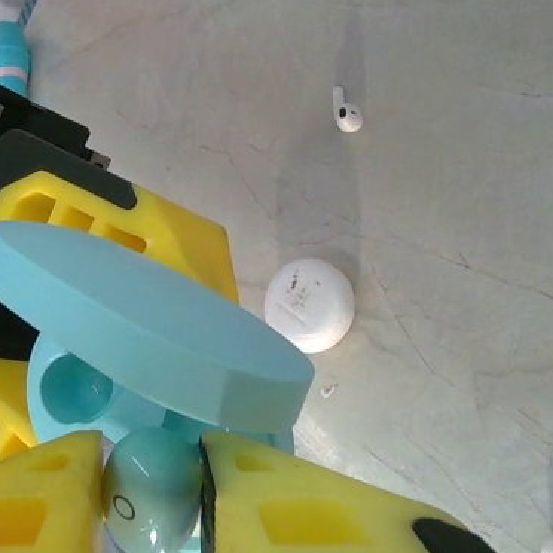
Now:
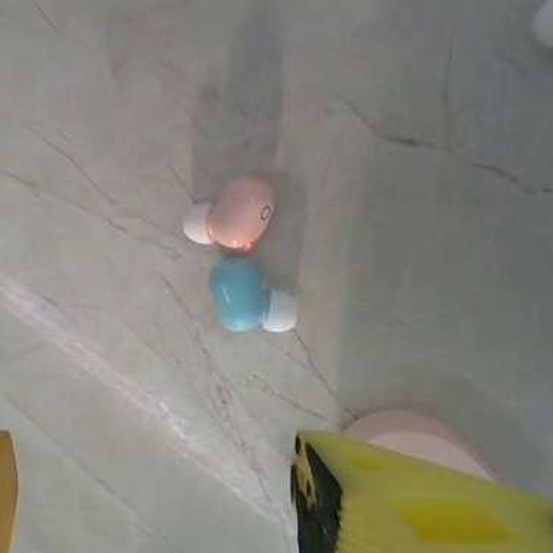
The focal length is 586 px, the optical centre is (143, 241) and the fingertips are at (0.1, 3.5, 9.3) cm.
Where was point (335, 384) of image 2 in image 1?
out of view
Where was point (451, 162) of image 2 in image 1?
out of view
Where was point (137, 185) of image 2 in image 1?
[499, 501]
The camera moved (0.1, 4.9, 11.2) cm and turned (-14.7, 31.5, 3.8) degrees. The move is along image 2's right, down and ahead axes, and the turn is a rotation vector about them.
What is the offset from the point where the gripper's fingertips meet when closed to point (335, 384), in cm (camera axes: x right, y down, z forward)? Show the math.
Same point in image 1: out of view, so can't triangulate
Depth ≈ 17.1 cm
Right of the camera = (x - centre x) × depth / focal length = (335 - 143) × 17.1 / 586 = 5.6 cm
Down from the camera = (y - centre y) × depth / focal length = (384 - 241) × 17.1 / 586 = 4.2 cm
From the fingertips = (right, down, depth) - fingertips = (5.6, 4.2, 17.1) - (0.1, 3.5, 9.3) = (5.5, 0.7, 7.8) cm
Would the fingertips close on that exact spot? no
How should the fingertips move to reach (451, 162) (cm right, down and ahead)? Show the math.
Same point in image 1: out of view, so can't triangulate
Depth ≈ 15.8 cm
Right of the camera = (x - centre x) × depth / focal length = (451 - 143) × 15.8 / 586 = 8.3 cm
Down from the camera = (y - centre y) × depth / focal length = (162 - 241) × 15.8 / 586 = -2.1 cm
From the fingertips = (right, down, depth) - fingertips = (8.3, -2.1, 15.8) - (0.1, 3.5, 9.3) = (8.2, -5.6, 6.5) cm
Would the fingertips close on that exact spot? no
